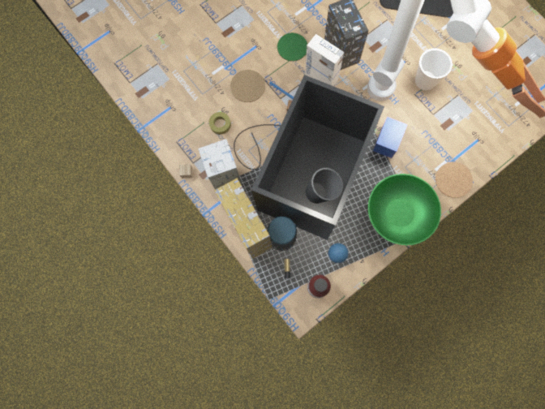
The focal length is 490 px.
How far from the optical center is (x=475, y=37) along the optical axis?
87.5cm

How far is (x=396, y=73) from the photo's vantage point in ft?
4.022

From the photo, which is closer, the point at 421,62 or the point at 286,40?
the point at 421,62

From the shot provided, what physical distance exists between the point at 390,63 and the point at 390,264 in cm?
98.0

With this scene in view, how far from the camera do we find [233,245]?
1.271 metres

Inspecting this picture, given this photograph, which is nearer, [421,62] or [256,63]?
[421,62]

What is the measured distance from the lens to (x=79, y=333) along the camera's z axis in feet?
6.306

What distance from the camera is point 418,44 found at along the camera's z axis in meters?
1.382

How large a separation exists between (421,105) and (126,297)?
52.12 inches

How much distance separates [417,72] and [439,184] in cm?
31.0

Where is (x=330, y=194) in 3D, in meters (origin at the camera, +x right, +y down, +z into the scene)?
(0.150, -0.026, 1.255)

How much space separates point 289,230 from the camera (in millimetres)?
1157

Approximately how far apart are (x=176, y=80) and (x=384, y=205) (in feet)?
2.206

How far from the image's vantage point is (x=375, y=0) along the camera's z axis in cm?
141.7

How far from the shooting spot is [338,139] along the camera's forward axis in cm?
132.1

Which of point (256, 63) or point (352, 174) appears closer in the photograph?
point (352, 174)

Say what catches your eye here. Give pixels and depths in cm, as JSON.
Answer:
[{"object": "bowl", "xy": [404, 209], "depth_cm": 127.3}, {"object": "block", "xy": [186, 171], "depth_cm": 128.9}, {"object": "ball", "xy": [338, 253], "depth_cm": 120.6}]

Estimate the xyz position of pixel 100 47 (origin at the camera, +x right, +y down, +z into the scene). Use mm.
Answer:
(-488, -447, 1408)
